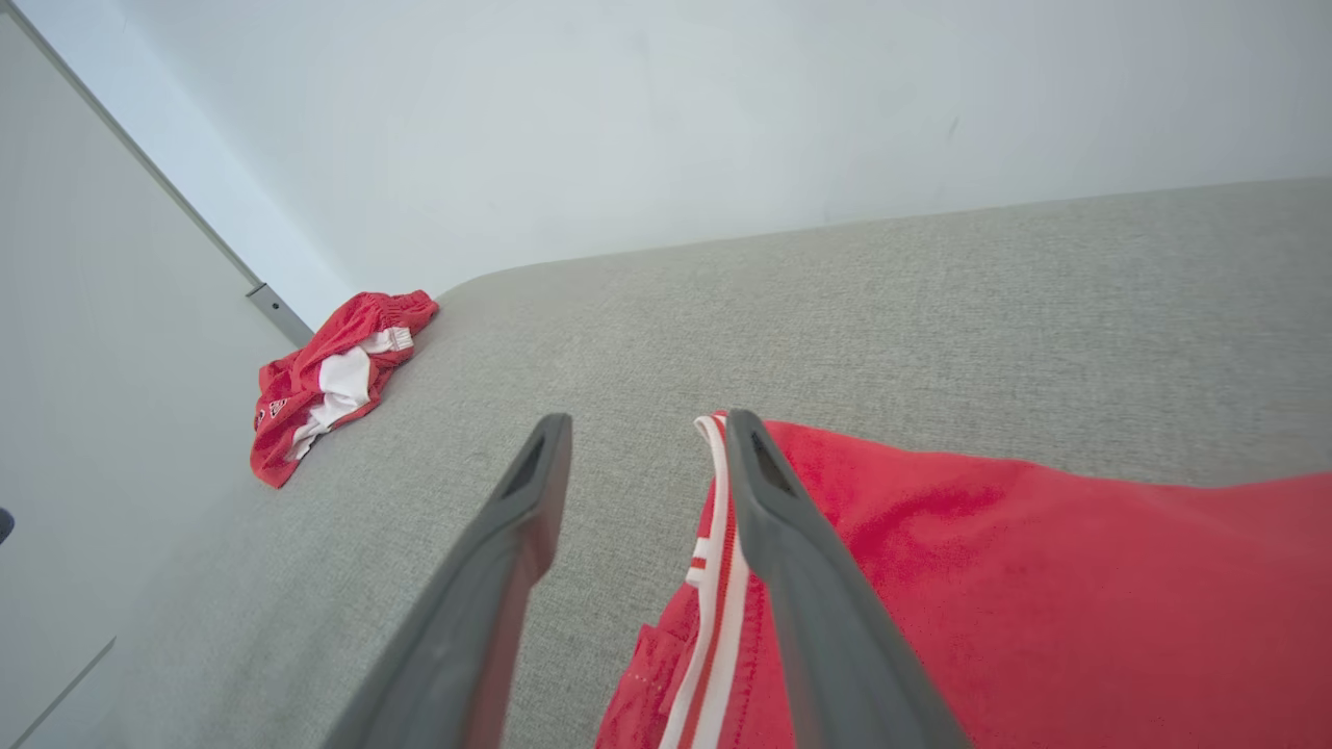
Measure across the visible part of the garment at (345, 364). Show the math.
Actual size: about 21.9 cm
Edges: (254, 441), (428, 296)
Size in pixels = sqrt((428 - 254)^2 + (441 - 296)^2) = 226 px
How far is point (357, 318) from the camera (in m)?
0.436
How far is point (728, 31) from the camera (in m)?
0.453
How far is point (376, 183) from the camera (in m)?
0.806
